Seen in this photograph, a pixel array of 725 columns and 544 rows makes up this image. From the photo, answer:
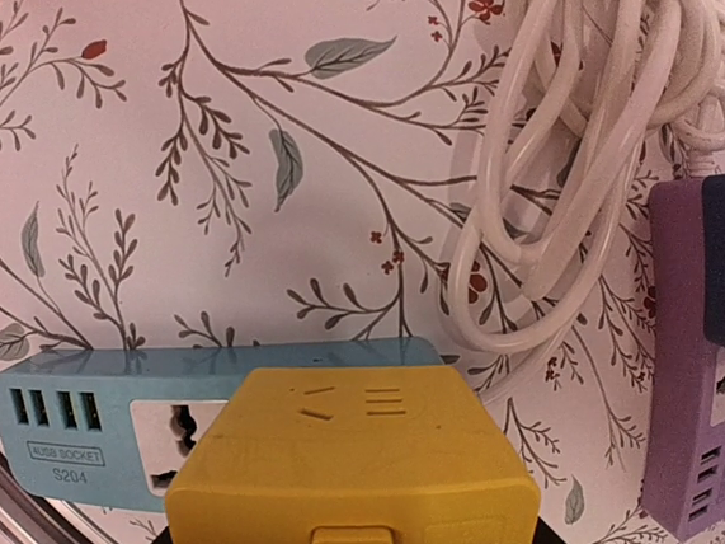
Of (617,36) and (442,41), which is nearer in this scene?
(617,36)

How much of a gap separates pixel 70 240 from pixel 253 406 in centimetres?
10.8

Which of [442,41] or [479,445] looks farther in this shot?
[442,41]

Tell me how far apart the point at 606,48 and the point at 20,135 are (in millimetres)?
239

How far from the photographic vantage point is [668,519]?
139 mm

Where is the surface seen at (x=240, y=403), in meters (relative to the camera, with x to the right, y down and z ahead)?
(-0.025, 0.027, 0.083)

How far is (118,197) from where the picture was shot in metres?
0.14

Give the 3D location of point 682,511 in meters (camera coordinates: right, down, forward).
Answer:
(0.139, 0.101, 0.131)

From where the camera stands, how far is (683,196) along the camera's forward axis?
0.420 feet

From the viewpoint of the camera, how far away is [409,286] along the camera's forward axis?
5.71 inches

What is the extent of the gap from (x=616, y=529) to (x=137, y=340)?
0.23m

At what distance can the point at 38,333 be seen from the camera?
0.14m

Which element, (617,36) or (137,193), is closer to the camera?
(617,36)

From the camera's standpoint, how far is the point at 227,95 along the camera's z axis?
5.32 inches

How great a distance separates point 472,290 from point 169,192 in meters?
0.11

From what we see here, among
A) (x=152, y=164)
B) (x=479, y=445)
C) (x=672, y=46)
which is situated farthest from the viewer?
(x=152, y=164)

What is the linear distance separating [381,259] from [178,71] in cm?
9.8

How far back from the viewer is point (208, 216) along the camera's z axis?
13.8cm

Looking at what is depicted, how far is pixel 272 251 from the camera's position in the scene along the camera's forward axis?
5.54 inches

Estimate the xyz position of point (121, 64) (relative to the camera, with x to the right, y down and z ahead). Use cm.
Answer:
(-8.8, -7.8, 13.1)

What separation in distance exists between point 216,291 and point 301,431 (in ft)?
0.27

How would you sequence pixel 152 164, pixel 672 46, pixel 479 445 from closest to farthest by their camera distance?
1. pixel 479 445
2. pixel 672 46
3. pixel 152 164

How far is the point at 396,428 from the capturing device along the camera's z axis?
7.4cm
